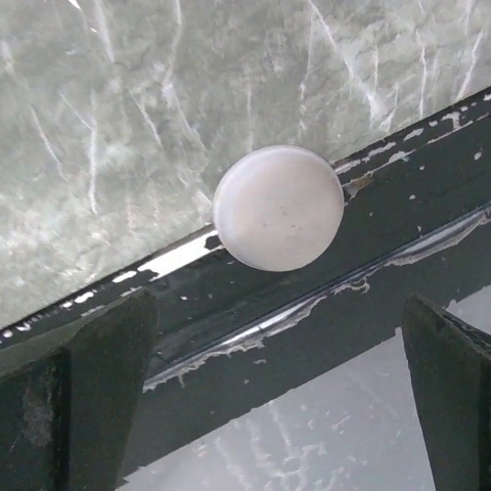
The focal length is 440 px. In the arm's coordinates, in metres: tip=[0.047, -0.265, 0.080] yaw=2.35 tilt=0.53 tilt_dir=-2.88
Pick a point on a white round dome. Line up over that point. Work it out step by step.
White round dome: at (279, 199)
Going straight down, the gripper lands at: (245, 232)
Error right in the picture ≈ 0.017 m
Error up in the picture ≈ 0.014 m
Picture right, in the arm's axes = (cos(yaw), sin(yaw)) = (cos(2.35), sin(2.35)) = (-0.703, 0.711)
Picture up, in the arm's axes = (-sin(yaw), cos(yaw)) = (-0.711, -0.703)
Move = error right × picture right + error up × picture up = 0.017 × (-0.703, 0.711) + 0.014 × (-0.711, -0.703) = (-0.022, 0.002) m
New position = tip + move = (0.047, -0.265) + (-0.022, 0.002) = (0.025, -0.263) m
Length of the move = √((-0.022)² + 0.002²) = 0.022 m
Already lined up (within 0.02 m)? 0.022 ≥ 0.02, so no
